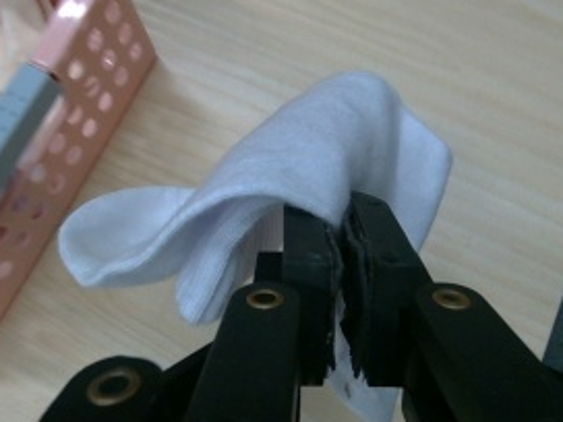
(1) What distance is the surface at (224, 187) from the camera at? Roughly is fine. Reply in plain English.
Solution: I'd estimate 0.10 m.
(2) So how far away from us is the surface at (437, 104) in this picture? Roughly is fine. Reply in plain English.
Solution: Roughly 0.23 m from the viewpoint.
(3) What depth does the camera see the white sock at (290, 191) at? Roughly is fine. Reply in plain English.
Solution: Depth: 0.10 m.
